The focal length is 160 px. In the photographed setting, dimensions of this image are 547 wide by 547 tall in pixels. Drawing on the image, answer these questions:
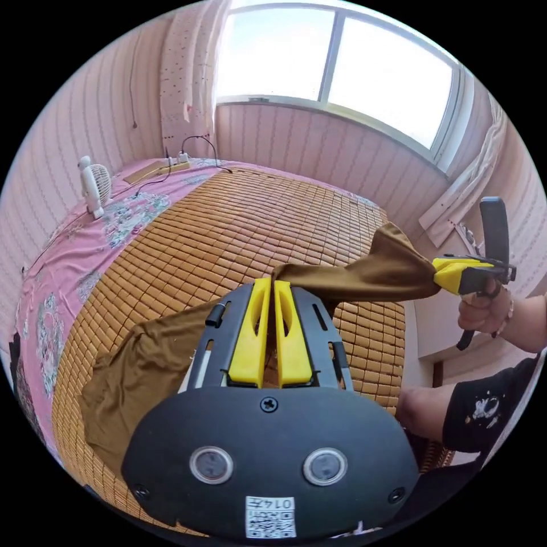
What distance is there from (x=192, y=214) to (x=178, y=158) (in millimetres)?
715

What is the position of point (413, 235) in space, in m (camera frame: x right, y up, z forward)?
(1.518, 0.481, 1.352)

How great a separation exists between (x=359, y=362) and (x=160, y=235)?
67.5 centimetres

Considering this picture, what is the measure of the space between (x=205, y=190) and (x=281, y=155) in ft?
3.29

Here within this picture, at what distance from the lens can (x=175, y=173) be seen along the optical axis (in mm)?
720

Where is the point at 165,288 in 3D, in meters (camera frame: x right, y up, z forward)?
(-0.283, -0.025, 0.348)

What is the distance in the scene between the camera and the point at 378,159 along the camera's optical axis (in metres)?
0.94

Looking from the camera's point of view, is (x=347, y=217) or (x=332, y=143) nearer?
(x=347, y=217)

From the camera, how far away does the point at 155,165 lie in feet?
2.64

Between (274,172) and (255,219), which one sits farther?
(274,172)

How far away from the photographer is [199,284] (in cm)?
36.7

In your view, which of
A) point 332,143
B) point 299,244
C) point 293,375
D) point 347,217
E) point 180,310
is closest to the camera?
point 293,375

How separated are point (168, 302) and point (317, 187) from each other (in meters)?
0.80

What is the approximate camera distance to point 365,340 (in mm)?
321

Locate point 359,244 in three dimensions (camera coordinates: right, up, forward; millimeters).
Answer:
(293, 120, 513)

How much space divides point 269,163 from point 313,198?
1019 millimetres

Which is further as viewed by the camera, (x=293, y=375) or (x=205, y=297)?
(x=205, y=297)

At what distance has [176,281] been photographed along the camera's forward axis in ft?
1.19

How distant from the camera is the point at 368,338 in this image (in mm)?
325

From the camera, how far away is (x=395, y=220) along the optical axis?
1.33 metres

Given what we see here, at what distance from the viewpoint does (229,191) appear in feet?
2.02

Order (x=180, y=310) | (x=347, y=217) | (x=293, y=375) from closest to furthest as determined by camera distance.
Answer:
(x=293, y=375), (x=180, y=310), (x=347, y=217)

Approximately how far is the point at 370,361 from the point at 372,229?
0.52 metres
